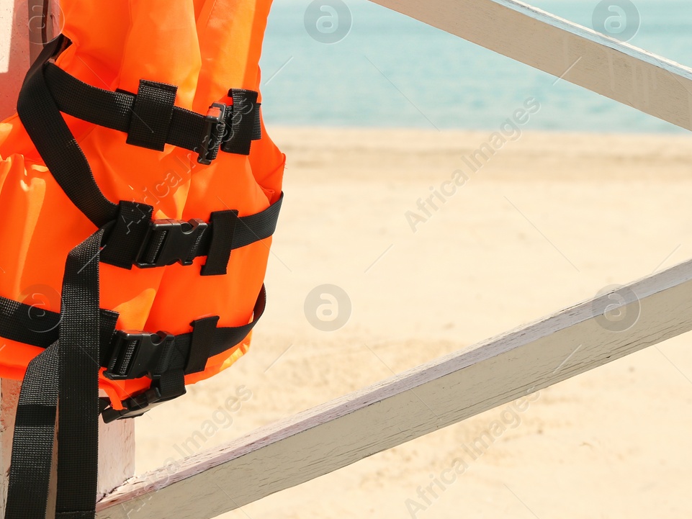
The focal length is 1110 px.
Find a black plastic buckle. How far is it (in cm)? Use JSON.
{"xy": [138, 404], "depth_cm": 140.1}
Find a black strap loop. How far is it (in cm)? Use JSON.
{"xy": [49, 321], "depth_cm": 130.2}
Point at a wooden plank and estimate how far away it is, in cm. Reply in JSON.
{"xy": [485, 16], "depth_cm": 136.1}
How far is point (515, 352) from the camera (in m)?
1.350
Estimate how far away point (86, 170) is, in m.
1.281
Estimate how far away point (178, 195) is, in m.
1.347
